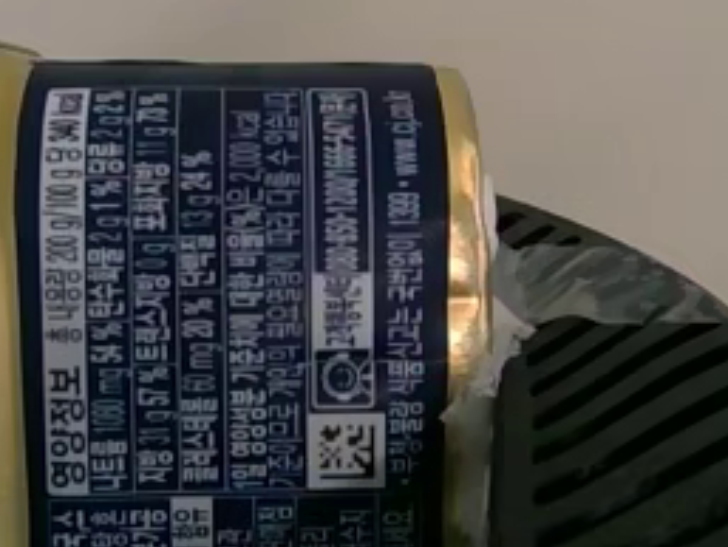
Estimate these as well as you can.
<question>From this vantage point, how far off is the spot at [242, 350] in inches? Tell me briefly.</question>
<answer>Maybe 4.0 inches.</answer>
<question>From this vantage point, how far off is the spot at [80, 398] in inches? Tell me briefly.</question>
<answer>Maybe 3.9 inches.</answer>
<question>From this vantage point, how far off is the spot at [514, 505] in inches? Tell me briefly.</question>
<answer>Maybe 3.4 inches.</answer>
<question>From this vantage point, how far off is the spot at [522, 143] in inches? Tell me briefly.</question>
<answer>Maybe 13.4 inches.</answer>
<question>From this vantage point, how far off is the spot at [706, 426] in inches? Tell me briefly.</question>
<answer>Maybe 3.7 inches.</answer>
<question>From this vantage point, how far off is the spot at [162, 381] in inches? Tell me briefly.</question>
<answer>Maybe 3.9 inches.</answer>
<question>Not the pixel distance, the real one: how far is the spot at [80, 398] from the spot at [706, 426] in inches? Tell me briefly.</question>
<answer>Around 2.1 inches.</answer>
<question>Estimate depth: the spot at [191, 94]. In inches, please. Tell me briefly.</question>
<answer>4.0 inches.</answer>
